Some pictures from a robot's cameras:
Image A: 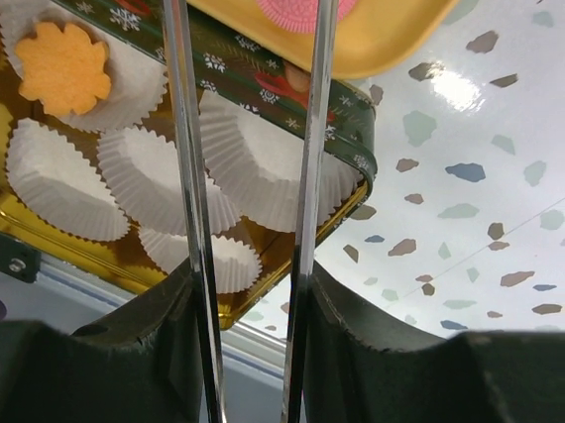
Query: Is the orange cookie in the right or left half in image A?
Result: left
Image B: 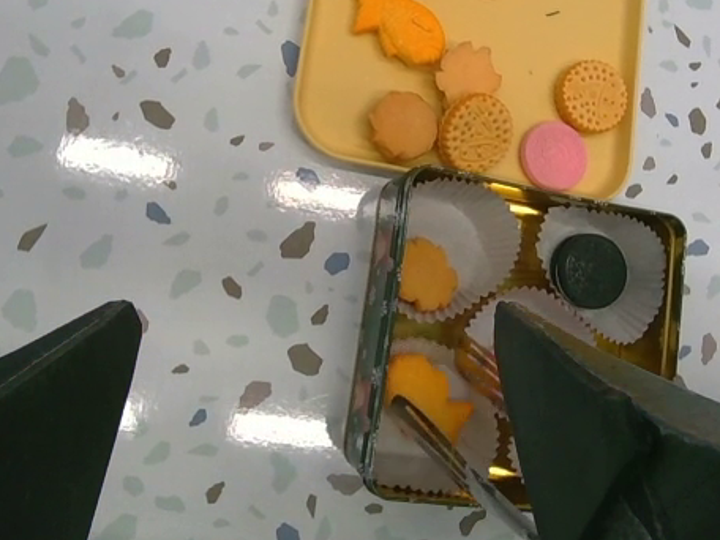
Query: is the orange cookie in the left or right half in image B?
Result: right
